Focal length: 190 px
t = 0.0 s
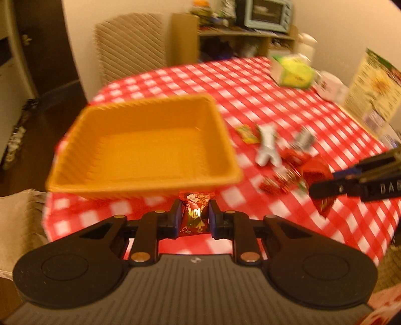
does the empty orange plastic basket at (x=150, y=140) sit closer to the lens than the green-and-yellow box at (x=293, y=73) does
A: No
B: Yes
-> B
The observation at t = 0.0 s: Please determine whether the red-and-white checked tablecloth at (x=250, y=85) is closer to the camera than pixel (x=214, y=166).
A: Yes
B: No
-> B
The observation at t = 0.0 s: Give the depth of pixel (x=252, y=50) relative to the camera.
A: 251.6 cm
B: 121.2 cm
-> B
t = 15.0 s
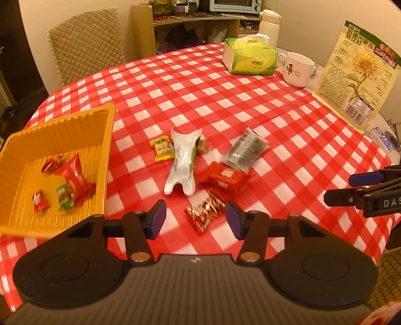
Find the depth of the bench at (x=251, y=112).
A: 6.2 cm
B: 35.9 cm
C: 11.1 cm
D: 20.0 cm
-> B
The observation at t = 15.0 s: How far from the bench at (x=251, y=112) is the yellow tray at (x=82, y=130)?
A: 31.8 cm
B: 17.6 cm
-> A
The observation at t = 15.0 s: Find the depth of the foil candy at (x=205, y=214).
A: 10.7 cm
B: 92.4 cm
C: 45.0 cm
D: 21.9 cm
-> D
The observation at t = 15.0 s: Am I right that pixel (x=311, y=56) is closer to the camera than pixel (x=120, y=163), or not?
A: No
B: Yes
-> A
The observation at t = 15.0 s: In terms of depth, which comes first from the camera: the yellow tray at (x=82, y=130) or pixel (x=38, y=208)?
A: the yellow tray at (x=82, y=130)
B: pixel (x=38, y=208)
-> B
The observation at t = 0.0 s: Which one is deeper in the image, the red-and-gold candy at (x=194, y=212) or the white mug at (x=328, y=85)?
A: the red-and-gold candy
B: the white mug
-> B
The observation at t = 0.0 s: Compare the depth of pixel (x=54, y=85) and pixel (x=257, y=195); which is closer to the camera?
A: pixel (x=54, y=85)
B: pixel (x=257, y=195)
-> B
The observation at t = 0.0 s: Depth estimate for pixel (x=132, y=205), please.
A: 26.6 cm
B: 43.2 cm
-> A
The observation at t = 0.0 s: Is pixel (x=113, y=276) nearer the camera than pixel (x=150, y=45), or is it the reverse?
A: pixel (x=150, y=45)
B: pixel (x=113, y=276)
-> B
